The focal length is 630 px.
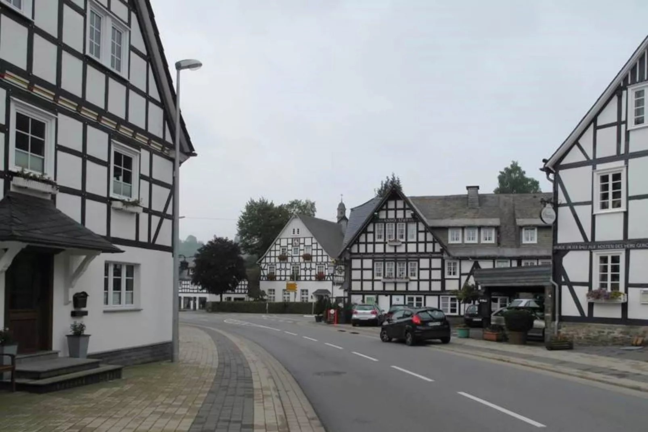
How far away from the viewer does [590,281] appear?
2320cm

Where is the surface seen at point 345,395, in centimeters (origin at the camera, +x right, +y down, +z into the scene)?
(42, 348, 1220)

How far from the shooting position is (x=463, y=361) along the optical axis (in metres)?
18.4

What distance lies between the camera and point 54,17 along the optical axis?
1318 centimetres

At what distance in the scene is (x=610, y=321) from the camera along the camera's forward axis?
73.2ft

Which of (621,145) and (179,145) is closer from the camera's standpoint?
(179,145)

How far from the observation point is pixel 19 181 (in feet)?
38.8

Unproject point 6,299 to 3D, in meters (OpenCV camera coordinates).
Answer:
(-5.97, 1.57, 11.80)

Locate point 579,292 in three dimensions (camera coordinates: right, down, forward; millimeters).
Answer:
(9521, 2848, 23406)

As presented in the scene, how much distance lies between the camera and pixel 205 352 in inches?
787

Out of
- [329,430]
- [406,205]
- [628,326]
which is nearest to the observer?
[329,430]

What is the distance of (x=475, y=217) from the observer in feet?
151

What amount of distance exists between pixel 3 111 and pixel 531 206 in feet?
135

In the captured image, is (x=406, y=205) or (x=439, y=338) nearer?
(x=439, y=338)

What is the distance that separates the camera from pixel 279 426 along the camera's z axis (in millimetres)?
8703

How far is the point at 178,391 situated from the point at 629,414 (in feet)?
25.2

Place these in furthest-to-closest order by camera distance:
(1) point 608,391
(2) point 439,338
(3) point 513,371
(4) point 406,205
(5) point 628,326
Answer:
(4) point 406,205 > (2) point 439,338 > (5) point 628,326 > (3) point 513,371 > (1) point 608,391

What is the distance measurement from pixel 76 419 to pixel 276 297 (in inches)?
2538

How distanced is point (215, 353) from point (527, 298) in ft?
71.4

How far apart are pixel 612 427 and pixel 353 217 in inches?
1866

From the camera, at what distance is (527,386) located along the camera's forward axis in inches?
516

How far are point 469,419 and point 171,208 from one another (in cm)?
1154

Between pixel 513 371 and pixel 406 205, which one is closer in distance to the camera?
pixel 513 371
